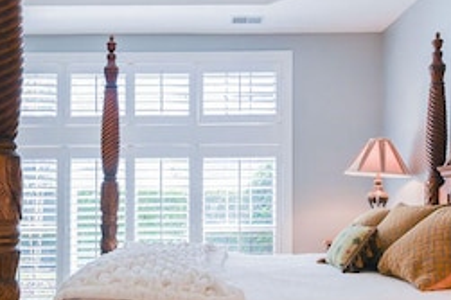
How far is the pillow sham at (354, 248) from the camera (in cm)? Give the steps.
Opposite edges: (325, 254), (377, 254)
Actual size ~ 23.9 cm
Size in pixels = 377 - 325 = 52 px
Focal length ~ 560 px
Depth = focal length * actual size / size in pixels = 560 * 23.9 / 52 = 257.4 cm
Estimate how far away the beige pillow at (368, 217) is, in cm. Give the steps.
Opposite edges: (350, 225), (390, 210)
Actual size ~ 23.7 cm
Size in pixels = sqrt((390 - 350)**2 + (225 - 210)**2) = 43 px
Depth = focal length * actual size / size in pixels = 560 * 23.7 / 43 = 308.7 cm
